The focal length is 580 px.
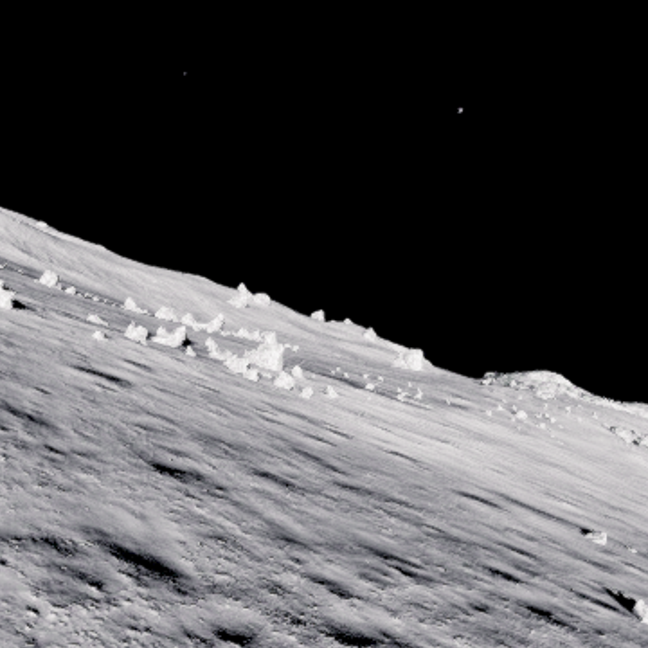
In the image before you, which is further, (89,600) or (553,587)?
(553,587)

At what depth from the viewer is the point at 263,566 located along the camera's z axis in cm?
662

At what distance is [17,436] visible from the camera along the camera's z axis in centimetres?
770

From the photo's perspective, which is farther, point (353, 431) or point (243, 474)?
point (353, 431)

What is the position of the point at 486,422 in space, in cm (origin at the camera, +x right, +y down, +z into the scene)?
(828, 512, 3047)

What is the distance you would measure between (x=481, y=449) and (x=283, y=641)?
18.7 metres

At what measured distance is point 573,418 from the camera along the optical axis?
130 ft

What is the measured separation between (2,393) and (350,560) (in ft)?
20.9

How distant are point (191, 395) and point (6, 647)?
1145 cm

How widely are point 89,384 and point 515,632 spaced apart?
9442 millimetres

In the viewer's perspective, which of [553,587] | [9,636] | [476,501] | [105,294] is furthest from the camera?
[105,294]

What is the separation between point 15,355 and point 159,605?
9.62m

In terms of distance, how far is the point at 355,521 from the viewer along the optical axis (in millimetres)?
9593

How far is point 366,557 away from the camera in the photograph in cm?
815

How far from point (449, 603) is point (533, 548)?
5215mm

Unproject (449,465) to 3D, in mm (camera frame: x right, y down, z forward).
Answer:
(3681, 4275, 17626)

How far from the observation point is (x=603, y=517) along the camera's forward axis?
18209mm

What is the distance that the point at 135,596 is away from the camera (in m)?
4.99

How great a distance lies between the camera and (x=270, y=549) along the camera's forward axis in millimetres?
7168

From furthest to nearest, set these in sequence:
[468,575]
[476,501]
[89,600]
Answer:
1. [476,501]
2. [468,575]
3. [89,600]

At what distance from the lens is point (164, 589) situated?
5.30 meters

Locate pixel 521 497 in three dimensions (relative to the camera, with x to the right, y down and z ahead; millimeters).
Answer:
(5465, 4914, 16666)

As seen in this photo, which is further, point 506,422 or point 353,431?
point 506,422
